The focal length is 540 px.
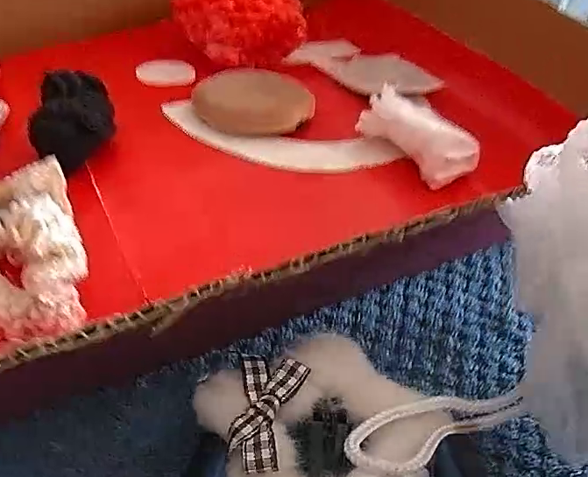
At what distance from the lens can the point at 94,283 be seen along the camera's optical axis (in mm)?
157

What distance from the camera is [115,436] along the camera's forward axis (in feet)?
0.41

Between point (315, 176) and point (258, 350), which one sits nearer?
point (258, 350)

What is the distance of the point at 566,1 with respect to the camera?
1.01m

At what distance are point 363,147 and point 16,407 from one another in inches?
6.77

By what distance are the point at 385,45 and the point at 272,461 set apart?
0.28m

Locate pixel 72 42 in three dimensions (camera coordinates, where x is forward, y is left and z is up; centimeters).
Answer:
(30.2, 13.8, 12.5)

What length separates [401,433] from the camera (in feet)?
0.38

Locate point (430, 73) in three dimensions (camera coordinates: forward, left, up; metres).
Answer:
(0.292, -0.076, 0.095)

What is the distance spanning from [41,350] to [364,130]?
168 millimetres

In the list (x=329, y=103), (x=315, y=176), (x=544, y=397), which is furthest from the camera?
(x=329, y=103)

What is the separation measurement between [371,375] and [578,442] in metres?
0.06

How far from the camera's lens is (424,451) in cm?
11.0

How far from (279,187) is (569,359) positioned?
125 millimetres

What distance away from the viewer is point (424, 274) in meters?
0.18

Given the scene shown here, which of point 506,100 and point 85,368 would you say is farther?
point 506,100

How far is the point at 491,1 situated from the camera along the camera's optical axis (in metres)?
0.26

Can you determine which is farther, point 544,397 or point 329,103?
point 329,103

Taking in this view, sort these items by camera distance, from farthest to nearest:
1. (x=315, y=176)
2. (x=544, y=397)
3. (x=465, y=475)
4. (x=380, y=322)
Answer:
1. (x=315, y=176)
2. (x=380, y=322)
3. (x=544, y=397)
4. (x=465, y=475)

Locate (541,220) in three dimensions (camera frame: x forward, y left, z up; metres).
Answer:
(0.118, -0.058, 0.005)

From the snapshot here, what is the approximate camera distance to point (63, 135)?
185 millimetres

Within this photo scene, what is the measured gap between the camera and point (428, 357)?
0.509 ft

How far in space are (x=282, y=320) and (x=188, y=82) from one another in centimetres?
16.2
